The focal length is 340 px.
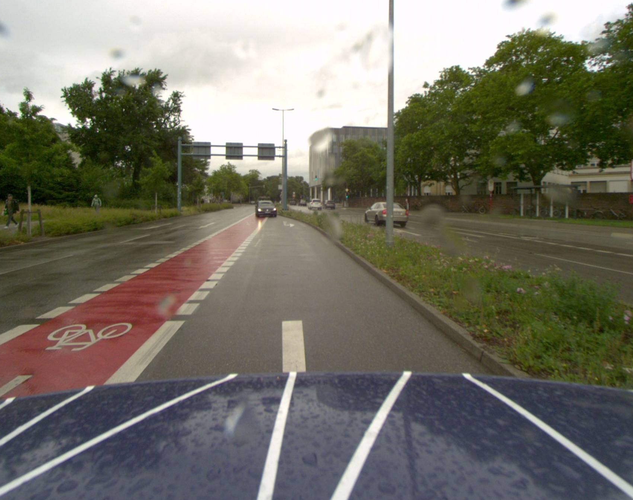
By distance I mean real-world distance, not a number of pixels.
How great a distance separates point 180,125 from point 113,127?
7788 mm

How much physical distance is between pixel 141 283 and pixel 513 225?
23363 millimetres

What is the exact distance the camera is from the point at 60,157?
13183mm

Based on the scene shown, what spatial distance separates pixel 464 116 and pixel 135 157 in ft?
123

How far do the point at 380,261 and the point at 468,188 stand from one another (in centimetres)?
5055

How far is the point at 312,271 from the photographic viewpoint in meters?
8.01

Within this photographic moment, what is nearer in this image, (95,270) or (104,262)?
(95,270)

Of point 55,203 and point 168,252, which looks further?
point 55,203

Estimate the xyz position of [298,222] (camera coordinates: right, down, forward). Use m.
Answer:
(-1.34, -2.01, 23.64)

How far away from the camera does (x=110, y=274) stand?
26.0 feet

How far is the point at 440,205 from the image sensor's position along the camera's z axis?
4603 centimetres

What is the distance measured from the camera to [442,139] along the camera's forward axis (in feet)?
115

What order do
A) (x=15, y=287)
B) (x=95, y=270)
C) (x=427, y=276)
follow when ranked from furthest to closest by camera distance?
(x=95, y=270) → (x=15, y=287) → (x=427, y=276)

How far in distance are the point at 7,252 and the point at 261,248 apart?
8586mm

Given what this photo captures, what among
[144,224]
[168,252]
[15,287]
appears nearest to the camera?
[15,287]

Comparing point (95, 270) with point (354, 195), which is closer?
point (95, 270)

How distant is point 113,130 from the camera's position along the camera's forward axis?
123ft

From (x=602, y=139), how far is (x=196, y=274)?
109 feet

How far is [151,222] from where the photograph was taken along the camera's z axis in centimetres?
2359

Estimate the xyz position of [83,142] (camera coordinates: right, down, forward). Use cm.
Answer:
(-2668, -1216, 3553)

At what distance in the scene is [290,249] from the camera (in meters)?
11.4

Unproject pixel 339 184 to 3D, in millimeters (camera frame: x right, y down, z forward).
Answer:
(4826, -14311, 73063)

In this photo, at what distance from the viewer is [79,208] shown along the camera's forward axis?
90.3ft
